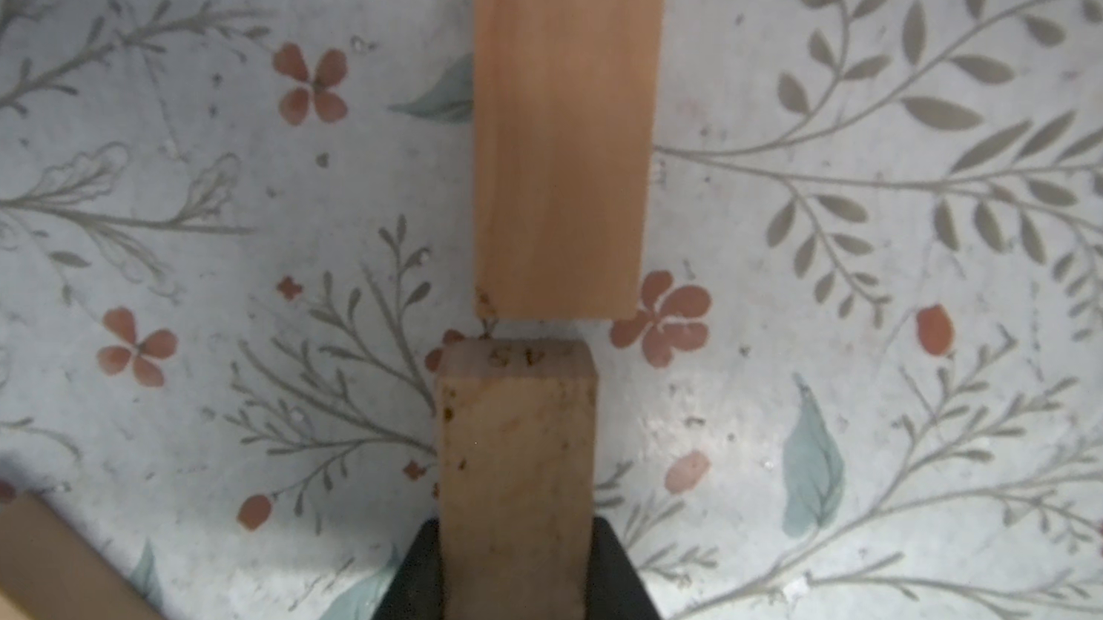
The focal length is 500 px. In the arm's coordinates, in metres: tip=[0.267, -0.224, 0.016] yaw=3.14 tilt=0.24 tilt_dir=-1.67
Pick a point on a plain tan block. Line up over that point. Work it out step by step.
Plain tan block: at (515, 473)
Where the gripper would land: (511, 543)
Error right in the image ≈ 0.001 m
Error up in the image ≈ 0.022 m
Image right, in the arm's axes = (cos(yaw), sin(yaw)) = (cos(3.14), sin(3.14)) = (-1.000, 0.002)
Image up, in the arm's axes = (-sin(yaw), cos(yaw)) = (-0.002, -1.000)
Move = error right · image right + error up · image up = 0.001 · (-1.000, 0.002) + 0.022 · (-0.002, -1.000) = (-0.001, -0.022) m
New position = tip + move = (0.267, -0.224) + (-0.001, -0.022) = (0.266, -0.246) m
Length of the move = √((-0.001)² + (-0.022)²) = 0.022 m
Lined up before the move (within 0.02 m)? 0.022 ≥ 0.02, so no
